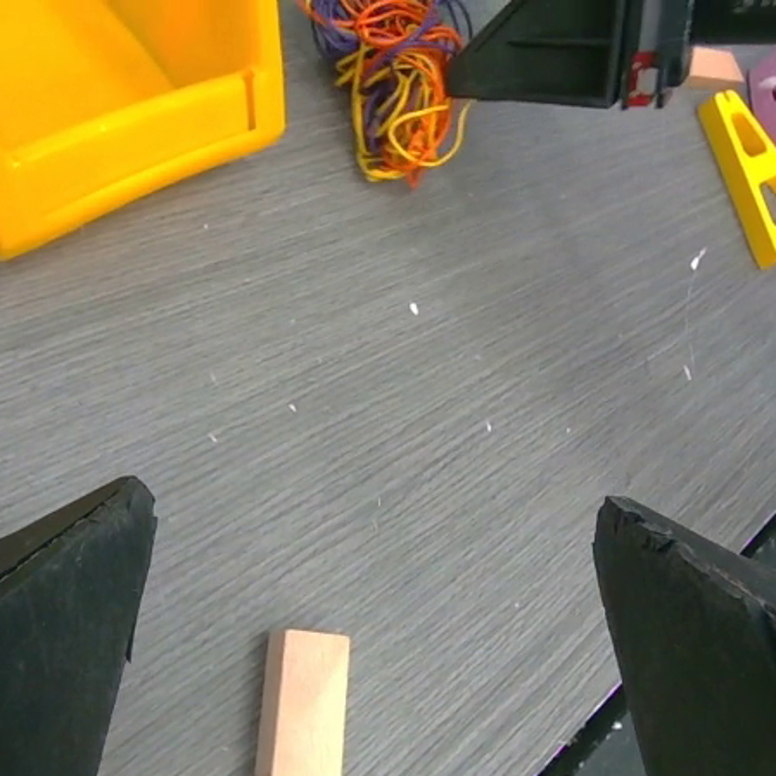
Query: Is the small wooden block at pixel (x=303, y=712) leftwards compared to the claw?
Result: Yes
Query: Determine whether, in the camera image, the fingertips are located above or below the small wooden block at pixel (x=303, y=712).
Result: Above
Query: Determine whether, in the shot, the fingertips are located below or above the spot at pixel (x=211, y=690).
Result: Above
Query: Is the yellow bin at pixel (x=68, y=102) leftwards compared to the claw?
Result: Yes
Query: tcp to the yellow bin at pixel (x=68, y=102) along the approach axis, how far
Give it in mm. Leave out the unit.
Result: 183
